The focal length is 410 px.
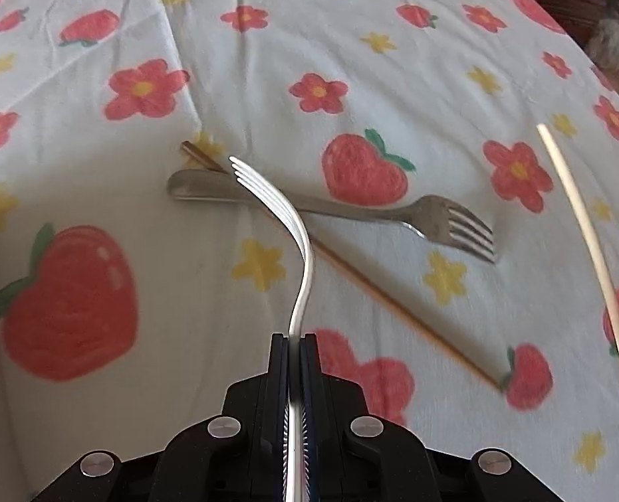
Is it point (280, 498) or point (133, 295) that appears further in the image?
point (133, 295)

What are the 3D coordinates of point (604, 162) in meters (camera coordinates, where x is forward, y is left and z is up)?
(0.259, -0.236, 0.069)

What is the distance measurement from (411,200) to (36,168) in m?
0.215

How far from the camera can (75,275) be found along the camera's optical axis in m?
0.177

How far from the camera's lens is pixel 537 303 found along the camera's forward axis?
0.202 meters

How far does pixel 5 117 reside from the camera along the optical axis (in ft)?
0.684

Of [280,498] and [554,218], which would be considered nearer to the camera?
[280,498]

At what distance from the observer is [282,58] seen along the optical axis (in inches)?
9.86

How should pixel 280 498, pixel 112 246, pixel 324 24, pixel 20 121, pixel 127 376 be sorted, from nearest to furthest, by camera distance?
pixel 280 498 < pixel 127 376 < pixel 112 246 < pixel 20 121 < pixel 324 24

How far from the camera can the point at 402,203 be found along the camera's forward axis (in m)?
0.216

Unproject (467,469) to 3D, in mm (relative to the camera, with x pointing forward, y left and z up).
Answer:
(72, -33, -45)

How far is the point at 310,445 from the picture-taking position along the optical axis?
3.11 inches

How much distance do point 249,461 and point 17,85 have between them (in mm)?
292

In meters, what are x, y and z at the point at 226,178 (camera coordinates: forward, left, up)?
(0.202, 0.042, 0.036)

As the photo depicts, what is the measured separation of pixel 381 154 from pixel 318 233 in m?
0.065

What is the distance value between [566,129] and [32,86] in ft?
1.307

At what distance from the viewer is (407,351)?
183 mm

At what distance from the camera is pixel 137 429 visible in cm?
15.4

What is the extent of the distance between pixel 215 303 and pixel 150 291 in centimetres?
3.1

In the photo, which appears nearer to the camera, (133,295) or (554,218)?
(133,295)

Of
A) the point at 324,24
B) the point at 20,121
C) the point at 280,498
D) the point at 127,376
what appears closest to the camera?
the point at 280,498

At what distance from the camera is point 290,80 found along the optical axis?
0.795ft

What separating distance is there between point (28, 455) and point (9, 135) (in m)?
0.193
